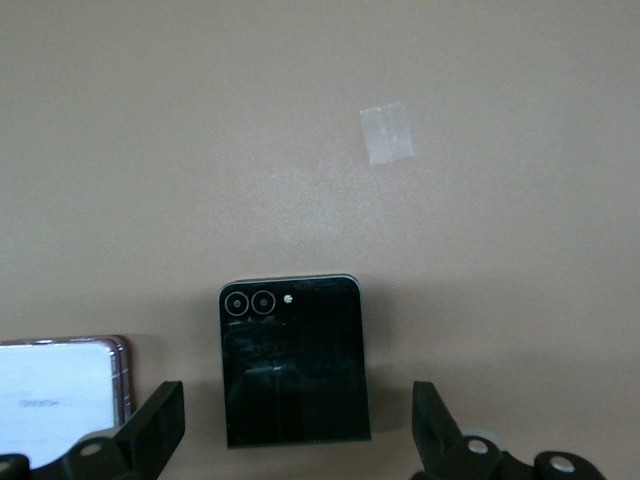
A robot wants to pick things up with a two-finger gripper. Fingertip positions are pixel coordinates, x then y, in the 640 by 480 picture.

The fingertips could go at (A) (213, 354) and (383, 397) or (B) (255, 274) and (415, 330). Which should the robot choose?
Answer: A

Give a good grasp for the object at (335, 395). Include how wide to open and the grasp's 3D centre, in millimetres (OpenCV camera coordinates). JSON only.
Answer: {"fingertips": [[210, 359], [385, 349]], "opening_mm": 90, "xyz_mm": [-13, 57, 198]}

